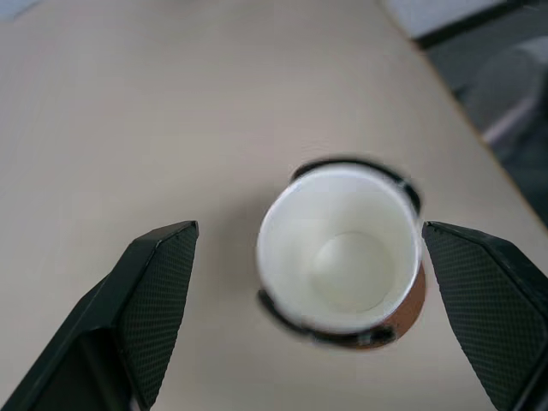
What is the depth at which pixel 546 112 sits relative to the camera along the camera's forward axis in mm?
390

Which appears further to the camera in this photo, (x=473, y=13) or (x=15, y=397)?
(x=473, y=13)

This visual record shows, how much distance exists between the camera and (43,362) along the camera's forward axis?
0.055 m

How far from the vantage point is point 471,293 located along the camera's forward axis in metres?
0.079

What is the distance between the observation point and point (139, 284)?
64 mm

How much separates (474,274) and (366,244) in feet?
0.447

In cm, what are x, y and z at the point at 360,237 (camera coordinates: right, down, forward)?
(5.5, 2.0, 21.6)

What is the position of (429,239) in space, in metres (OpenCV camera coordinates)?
(0.048, 0.010, 0.104)

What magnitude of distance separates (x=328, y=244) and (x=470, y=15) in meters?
1.093

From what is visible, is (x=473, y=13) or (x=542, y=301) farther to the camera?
(x=473, y=13)

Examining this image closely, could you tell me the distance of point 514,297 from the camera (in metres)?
0.065

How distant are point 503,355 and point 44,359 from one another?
0.086 meters

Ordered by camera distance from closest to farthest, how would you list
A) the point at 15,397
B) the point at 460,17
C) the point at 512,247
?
the point at 15,397 < the point at 512,247 < the point at 460,17

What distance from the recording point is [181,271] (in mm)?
90

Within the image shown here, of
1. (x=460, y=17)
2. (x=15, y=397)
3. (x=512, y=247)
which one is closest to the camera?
(x=15, y=397)

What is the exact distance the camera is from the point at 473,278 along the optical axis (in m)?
0.078

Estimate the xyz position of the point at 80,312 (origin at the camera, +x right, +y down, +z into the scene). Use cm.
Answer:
(-3.5, 1.9, 6.0)

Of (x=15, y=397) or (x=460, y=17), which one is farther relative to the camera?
(x=460, y=17)

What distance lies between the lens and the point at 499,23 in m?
0.974

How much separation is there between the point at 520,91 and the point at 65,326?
49.4 cm

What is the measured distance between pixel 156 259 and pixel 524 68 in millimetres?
477

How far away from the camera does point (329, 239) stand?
220 millimetres
